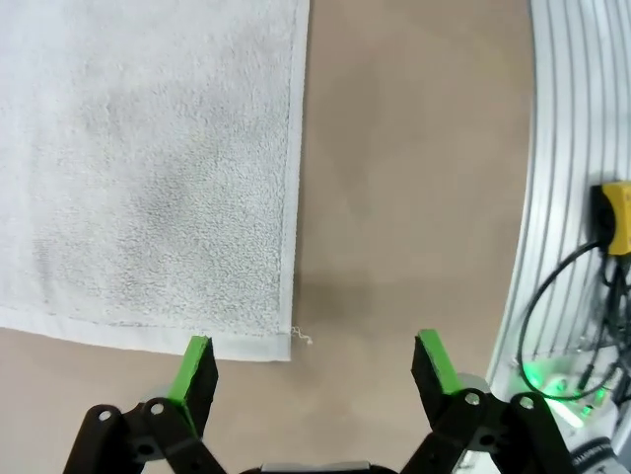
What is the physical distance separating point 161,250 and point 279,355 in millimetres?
90

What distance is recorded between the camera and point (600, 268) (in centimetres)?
35.7

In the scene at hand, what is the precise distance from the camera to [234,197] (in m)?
0.18

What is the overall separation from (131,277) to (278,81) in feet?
0.44

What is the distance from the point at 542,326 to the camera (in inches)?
14.43

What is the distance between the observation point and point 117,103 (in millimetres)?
161

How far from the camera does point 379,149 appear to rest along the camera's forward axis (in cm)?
17.7

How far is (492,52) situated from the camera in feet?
0.55

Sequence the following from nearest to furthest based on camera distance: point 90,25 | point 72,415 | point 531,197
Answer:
point 90,25 < point 72,415 < point 531,197

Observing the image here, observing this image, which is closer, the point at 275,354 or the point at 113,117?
the point at 113,117

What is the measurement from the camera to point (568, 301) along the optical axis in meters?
0.36

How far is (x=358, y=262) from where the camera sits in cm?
19.0

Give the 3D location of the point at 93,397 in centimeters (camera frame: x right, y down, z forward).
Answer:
(-15.7, 10.9, 20.3)

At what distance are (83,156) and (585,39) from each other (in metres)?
0.51

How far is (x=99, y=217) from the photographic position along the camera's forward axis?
175 millimetres

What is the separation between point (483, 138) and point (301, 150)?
10.1 cm

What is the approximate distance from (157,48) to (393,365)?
0.742 ft

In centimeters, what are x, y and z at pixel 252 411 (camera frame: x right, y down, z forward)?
(-4.0, 10.7, 21.0)

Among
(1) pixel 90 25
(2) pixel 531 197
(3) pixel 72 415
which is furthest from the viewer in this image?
(2) pixel 531 197

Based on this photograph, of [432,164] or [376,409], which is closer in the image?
[432,164]

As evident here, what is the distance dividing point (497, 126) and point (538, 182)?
0.664ft

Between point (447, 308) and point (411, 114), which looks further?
point (447, 308)

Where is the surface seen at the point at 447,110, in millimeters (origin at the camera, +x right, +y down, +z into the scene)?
(71, -71, 173)
